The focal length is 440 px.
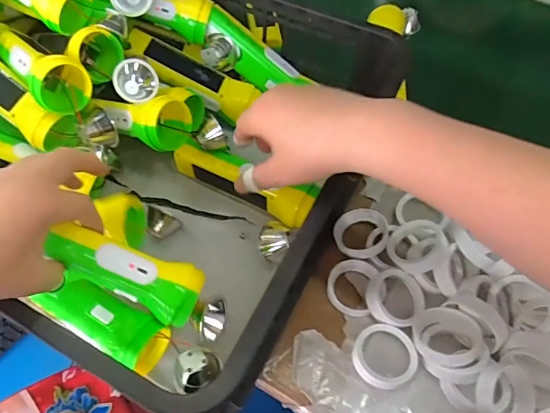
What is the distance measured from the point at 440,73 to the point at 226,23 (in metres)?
0.491

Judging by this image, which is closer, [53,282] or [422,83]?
[53,282]

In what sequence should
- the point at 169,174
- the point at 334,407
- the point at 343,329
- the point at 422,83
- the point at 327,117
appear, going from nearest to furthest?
the point at 327,117, the point at 334,407, the point at 343,329, the point at 169,174, the point at 422,83

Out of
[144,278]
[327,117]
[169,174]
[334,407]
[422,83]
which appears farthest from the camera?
[422,83]

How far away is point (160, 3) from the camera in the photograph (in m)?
0.440

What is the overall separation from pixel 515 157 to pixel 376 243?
0.207 m

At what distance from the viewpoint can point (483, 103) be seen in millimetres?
773

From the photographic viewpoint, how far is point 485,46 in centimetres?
73.9

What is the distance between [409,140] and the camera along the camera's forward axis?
26.4 cm

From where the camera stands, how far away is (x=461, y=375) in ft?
1.220

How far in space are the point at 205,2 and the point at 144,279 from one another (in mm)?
293

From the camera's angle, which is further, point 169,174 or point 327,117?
point 169,174

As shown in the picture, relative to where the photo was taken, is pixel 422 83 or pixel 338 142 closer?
pixel 338 142

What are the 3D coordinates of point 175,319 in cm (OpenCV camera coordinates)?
(-7.9, 8.9, 33.8)

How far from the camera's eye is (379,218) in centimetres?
45.2

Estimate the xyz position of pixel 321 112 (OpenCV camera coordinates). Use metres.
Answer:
(0.029, -0.060, 0.284)

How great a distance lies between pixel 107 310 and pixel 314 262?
0.201 meters

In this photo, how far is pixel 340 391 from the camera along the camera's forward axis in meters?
0.382

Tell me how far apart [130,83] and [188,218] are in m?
0.146

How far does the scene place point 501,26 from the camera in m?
0.705

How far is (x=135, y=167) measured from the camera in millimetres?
473

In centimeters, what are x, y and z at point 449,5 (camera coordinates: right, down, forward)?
(27.7, -32.2, 72.6)

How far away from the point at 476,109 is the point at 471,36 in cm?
12.5
